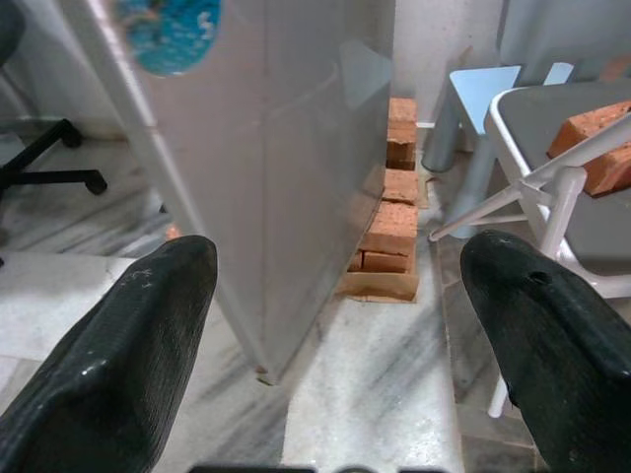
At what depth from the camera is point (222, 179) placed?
31.6 cm

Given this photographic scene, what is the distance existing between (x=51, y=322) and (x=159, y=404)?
40.97 inches

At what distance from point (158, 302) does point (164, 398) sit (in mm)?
18

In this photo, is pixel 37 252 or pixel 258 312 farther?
pixel 37 252

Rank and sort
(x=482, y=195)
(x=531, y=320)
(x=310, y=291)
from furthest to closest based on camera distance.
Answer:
1. (x=482, y=195)
2. (x=310, y=291)
3. (x=531, y=320)

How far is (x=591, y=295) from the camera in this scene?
6.6 centimetres

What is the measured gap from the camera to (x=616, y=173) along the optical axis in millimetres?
483

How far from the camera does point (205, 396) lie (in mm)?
787

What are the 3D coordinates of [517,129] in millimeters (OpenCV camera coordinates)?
(297, -160, 600)

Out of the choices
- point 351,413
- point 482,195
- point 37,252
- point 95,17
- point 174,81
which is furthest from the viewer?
point 37,252

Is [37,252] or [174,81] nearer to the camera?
[174,81]

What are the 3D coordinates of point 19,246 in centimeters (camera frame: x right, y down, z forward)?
(-80.8, 2.9, 107.8)

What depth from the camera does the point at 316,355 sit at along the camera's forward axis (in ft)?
2.684

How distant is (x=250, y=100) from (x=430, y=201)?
2.626 ft

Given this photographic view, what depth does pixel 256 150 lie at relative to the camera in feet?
1.129

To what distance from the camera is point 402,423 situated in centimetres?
72.3

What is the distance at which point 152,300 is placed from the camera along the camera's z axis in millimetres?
66

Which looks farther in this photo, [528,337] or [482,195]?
[482,195]

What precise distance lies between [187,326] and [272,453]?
0.733 metres

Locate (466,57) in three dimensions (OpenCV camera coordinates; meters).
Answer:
(0.356, -0.430, 0.962)

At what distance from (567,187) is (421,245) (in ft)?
1.780

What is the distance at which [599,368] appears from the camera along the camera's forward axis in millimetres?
57

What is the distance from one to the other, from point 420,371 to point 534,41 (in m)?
0.599
